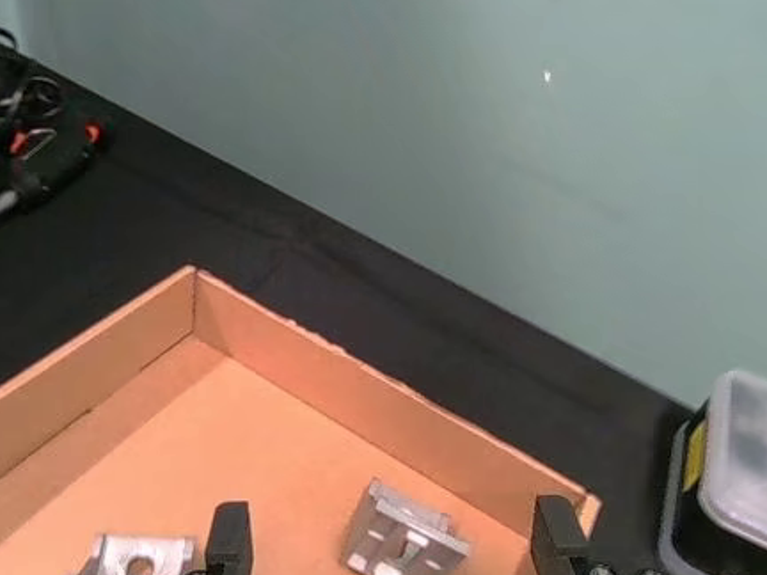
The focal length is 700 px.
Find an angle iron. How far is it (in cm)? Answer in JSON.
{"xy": [402, 540], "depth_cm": 23.8}
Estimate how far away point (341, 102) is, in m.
0.73
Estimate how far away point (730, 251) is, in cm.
57.7
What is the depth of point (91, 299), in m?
0.35
